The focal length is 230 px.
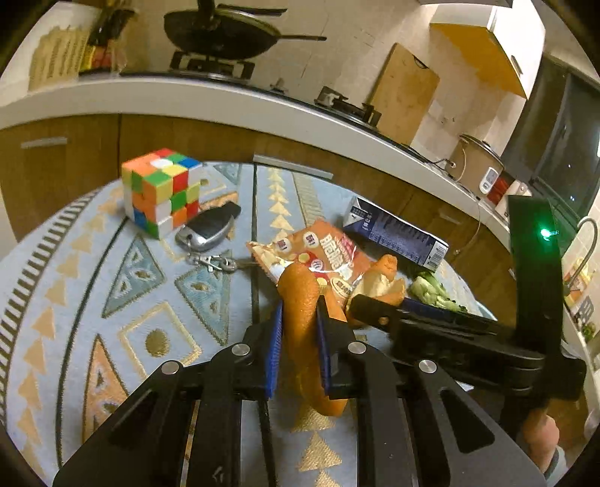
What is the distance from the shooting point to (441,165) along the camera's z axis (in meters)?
0.91

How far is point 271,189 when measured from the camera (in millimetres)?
297

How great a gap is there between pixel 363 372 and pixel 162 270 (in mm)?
157

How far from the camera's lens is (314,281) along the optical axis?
13.0 centimetres

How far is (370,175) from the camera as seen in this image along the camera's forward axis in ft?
1.38

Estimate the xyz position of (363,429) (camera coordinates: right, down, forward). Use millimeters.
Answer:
(16, 47, 44)

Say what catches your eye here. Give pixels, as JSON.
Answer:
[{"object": "green indicator light", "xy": [544, 232]}, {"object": "dark window", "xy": [563, 150]}]

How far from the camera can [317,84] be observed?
740 mm

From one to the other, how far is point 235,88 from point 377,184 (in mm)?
329

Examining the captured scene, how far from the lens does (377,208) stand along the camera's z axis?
0.24m

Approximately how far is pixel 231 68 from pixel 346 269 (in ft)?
1.92

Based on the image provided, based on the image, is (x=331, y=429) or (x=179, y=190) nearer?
(x=331, y=429)

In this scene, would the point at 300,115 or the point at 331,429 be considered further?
the point at 300,115

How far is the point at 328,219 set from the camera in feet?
0.95

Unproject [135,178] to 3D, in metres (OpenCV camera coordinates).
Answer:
(-0.131, -0.056, 0.144)

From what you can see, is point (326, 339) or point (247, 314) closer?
point (326, 339)

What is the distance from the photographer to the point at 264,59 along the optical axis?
0.63m

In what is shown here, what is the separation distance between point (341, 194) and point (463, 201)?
0.43 meters
